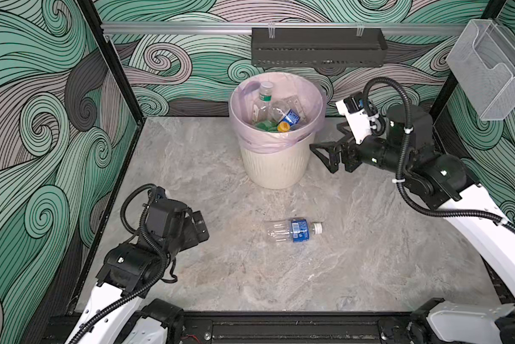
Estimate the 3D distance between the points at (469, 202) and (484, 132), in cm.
66.3
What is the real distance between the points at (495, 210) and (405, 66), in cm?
77.0
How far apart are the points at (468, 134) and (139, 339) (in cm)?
111.4
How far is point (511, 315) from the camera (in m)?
0.482
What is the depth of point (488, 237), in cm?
43.0
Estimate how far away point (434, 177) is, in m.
0.470
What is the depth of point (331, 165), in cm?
60.2
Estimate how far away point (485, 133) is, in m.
0.972
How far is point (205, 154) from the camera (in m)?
1.124
